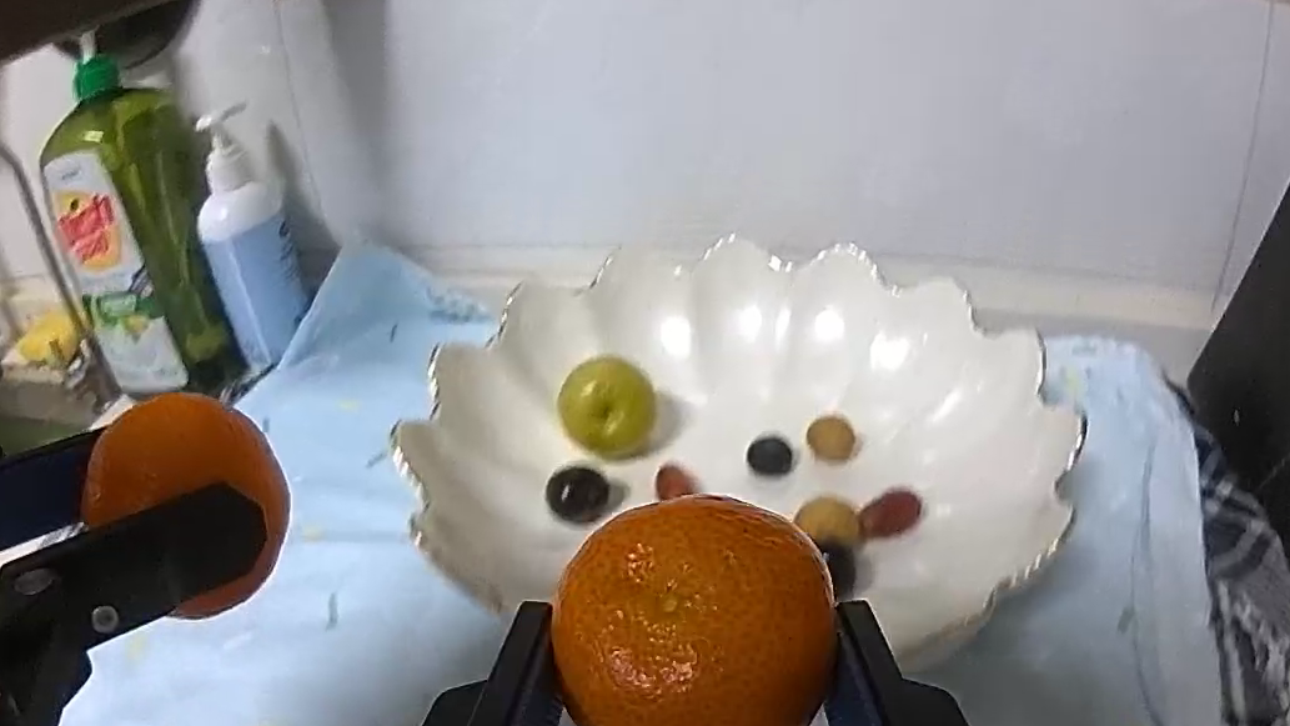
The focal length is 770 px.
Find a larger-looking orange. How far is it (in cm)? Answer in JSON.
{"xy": [692, 621], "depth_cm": 9.8}
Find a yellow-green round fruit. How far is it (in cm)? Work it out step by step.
Position in the image: (608, 406)
Edge pixels: (565, 381), (653, 430)
Size in the image = √((653 - 565)² + (430 - 381)²) = 101 px
True size ≈ 4.7 cm
Depth = focal length × true size / size in the image = 770 × 4.7 / 101 = 35.8 cm
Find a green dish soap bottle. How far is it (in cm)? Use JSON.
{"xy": [123, 181], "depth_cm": 36.6}
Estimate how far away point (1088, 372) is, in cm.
36.8
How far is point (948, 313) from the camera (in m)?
0.373
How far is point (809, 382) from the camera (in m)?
0.404
